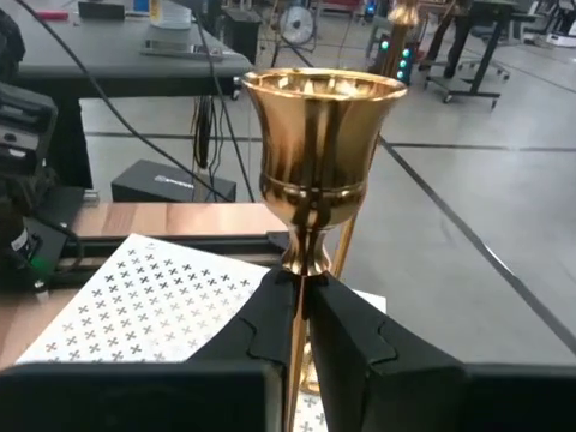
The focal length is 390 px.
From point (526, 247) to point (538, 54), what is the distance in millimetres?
5028

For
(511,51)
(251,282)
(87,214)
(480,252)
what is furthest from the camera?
(511,51)

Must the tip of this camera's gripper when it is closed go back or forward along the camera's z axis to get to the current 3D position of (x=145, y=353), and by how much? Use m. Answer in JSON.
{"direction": "forward", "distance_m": 0.128}

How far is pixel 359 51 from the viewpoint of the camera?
508.3cm

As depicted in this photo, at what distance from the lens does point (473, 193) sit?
2.738 m

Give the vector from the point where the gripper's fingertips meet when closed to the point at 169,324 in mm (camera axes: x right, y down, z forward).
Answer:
(-84, 55, 149)

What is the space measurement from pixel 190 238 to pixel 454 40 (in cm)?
520.9

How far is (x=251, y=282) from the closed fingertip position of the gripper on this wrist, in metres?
0.200

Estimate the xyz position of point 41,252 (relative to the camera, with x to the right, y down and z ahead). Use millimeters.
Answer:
(-292, 43, 438)

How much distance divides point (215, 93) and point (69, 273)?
19.10 inches

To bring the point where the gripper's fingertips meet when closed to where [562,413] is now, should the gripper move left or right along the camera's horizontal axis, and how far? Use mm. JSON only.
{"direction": "right", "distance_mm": 22}

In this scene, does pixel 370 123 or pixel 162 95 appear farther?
pixel 162 95

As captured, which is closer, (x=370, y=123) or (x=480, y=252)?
(x=370, y=123)

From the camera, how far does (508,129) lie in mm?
3893

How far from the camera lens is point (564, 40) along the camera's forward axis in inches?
229.65

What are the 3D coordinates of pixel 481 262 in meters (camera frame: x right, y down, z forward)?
(1.018, 0.244, 2.111)

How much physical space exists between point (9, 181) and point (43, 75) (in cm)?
34.5

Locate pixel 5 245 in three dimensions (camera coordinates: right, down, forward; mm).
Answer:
(-307, 32, 399)

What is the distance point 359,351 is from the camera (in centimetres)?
6.3

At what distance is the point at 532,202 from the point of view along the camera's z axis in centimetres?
275.1

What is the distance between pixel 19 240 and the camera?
0.414 m

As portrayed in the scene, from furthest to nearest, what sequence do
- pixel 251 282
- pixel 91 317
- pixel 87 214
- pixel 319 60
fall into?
pixel 319 60, pixel 87 214, pixel 251 282, pixel 91 317

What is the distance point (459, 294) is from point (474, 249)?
1.433ft

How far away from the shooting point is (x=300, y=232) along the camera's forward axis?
0.314ft

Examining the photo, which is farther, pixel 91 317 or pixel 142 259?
pixel 142 259

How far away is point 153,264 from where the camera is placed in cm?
30.2

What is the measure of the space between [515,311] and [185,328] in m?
1.962
